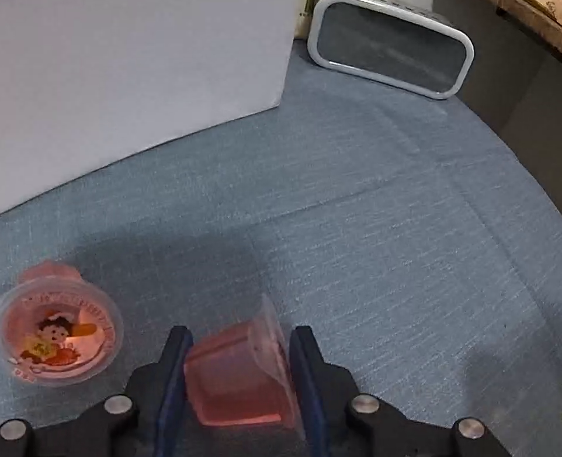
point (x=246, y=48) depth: 17.3 centimetres
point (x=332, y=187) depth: 19.0 centimetres
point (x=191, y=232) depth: 15.6 centimetres
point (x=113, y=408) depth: 7.0 centimetres
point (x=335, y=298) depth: 14.9 centimetres
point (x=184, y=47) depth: 14.8 centimetres
